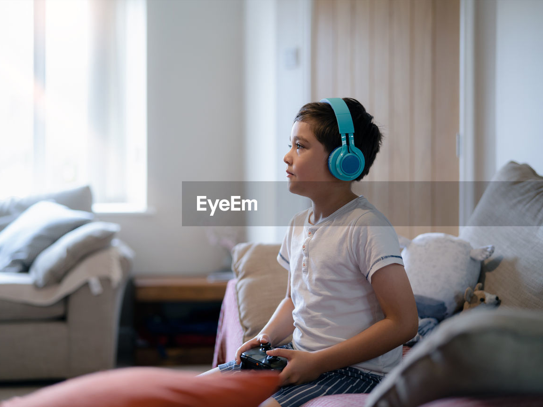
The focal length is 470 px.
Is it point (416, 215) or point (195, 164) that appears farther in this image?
point (195, 164)

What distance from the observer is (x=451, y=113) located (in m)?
2.38

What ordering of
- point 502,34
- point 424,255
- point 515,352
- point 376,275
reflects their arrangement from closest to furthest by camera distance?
point 515,352 → point 376,275 → point 424,255 → point 502,34

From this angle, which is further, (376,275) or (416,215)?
(416,215)

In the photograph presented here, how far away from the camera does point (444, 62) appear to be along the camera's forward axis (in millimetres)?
2366

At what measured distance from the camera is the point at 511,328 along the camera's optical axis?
369 millimetres

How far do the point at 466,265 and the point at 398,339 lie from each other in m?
0.54

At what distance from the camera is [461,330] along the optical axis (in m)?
0.37

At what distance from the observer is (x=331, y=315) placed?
950 mm

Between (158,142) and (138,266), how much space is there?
0.91 meters

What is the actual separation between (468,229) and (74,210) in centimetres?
235

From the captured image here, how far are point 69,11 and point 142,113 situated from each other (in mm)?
909

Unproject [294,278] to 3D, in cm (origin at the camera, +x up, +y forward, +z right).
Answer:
(-17, 105, 5)

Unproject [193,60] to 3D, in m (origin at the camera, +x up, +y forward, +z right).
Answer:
(1.05, 3.44, -0.57)

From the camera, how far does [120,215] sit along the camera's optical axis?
132 inches

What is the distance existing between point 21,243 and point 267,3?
195 centimetres

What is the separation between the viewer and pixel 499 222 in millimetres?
1384

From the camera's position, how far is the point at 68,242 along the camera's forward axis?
2365mm

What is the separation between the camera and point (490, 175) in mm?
2243

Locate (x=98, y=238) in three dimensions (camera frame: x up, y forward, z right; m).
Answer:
(-0.18, 2.40, -0.89)

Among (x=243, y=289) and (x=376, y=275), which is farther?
(x=243, y=289)

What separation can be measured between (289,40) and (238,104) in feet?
3.53

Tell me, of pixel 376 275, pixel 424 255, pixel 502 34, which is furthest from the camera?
pixel 502 34
